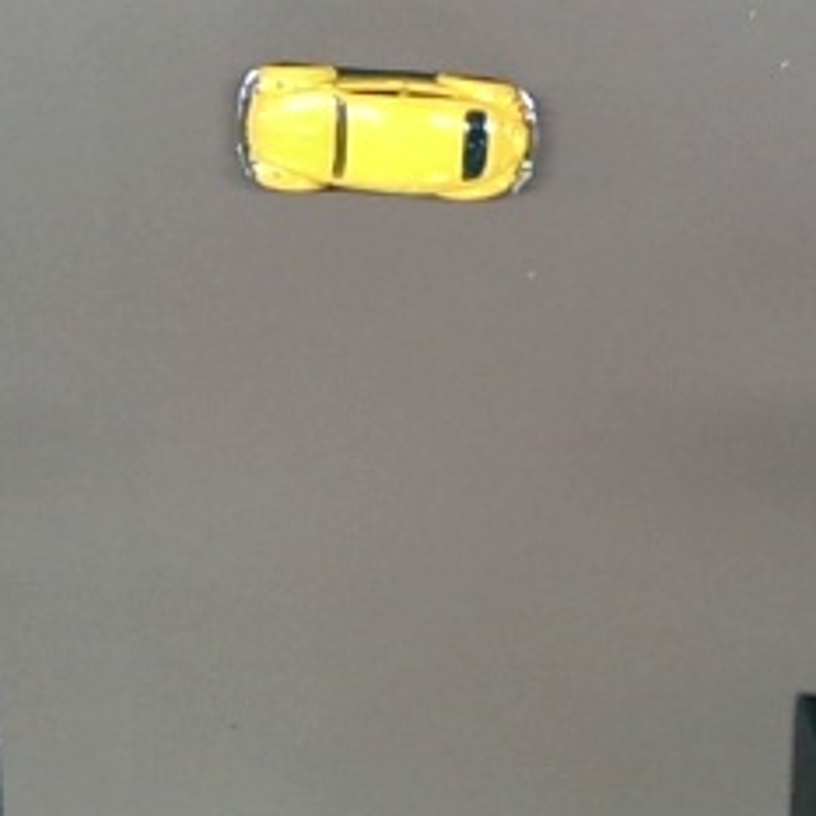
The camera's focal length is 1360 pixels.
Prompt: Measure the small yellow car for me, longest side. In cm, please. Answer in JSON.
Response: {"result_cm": 11.0}

